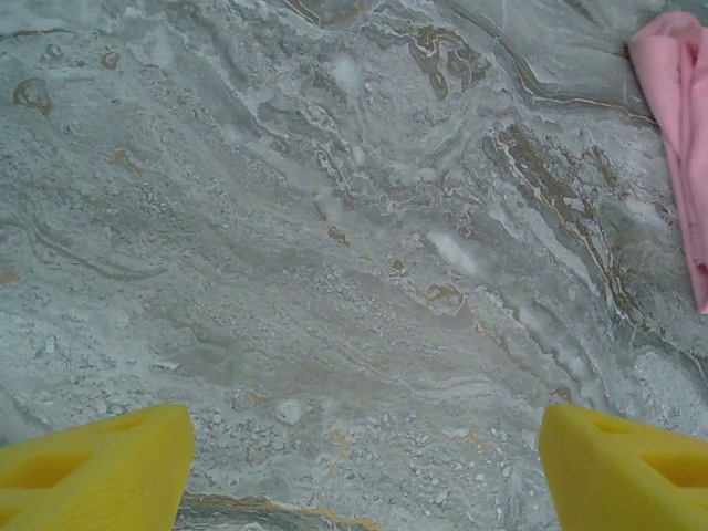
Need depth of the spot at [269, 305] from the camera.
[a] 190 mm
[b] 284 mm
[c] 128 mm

[a]

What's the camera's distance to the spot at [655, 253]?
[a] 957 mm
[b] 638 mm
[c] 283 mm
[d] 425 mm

[c]

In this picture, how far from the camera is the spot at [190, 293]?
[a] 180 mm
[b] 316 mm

[a]

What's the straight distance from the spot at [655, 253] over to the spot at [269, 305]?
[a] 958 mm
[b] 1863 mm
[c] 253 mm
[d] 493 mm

[c]

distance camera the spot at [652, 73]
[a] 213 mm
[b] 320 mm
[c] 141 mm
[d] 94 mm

[b]

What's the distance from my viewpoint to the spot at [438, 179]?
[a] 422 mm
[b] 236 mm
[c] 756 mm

[b]

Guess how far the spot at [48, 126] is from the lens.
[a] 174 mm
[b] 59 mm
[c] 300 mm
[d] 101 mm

[a]

